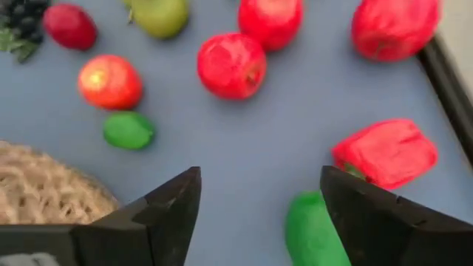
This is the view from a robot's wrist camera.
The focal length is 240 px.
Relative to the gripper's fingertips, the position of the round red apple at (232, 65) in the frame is higher.
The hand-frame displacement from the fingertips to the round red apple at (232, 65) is 2 cm left, 3 cm up and 17 cm forward.
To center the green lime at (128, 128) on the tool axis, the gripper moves 15 cm left and 4 cm down.
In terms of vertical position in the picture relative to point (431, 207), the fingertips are further up.
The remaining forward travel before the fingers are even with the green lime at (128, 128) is 19 cm.
